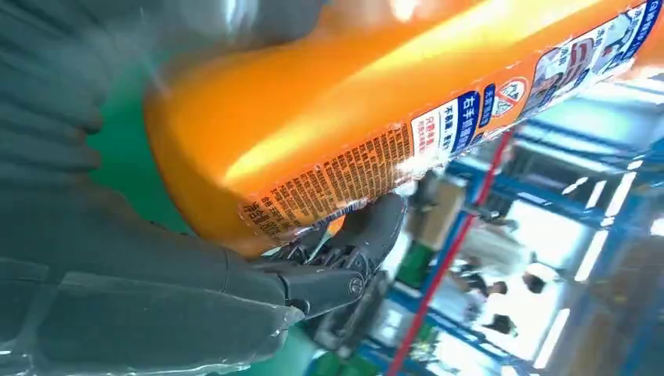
Let me know the depth of the spot at x=420, y=254.
A) 1.6 meters B) 2.4 meters
B
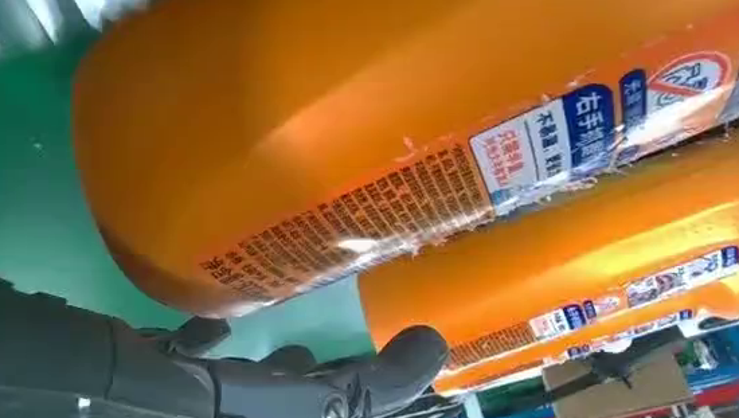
Let me know the depth of the spot at x=493, y=280.
A) 0.6 meters B) 0.2 meters C) 0.3 meters
C
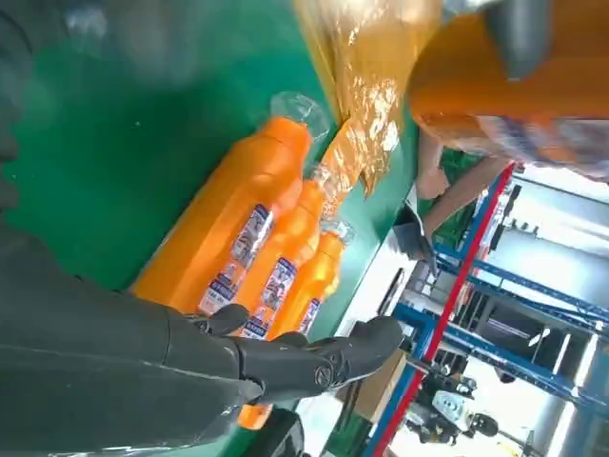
Let me know the depth of the spot at x=137, y=272.
A) 0.2 meters B) 0.3 meters
B
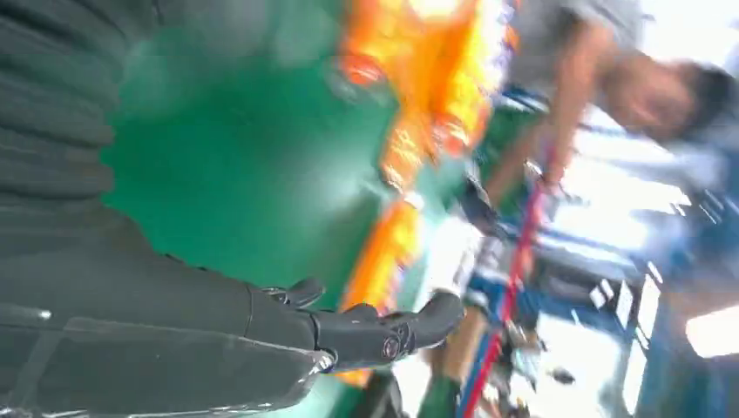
Let me know the depth of the spot at x=477, y=374.
A) 2.2 meters B) 10.6 meters C) 4.9 meters
A
